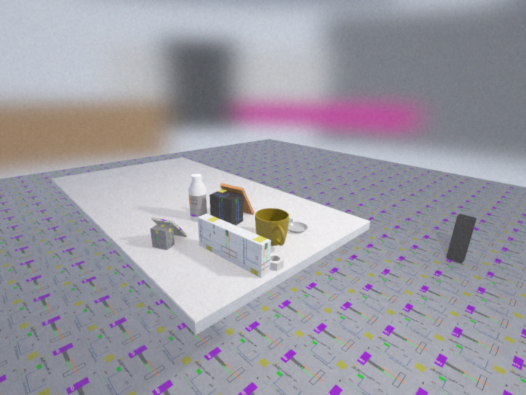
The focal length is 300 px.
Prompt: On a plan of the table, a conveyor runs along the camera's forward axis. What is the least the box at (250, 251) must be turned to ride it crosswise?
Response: about 40°

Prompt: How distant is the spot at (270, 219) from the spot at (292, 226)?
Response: about 3.2 in

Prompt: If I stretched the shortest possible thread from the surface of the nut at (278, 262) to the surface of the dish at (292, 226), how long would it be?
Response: about 5.9 in

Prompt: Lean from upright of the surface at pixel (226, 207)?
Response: about 0°

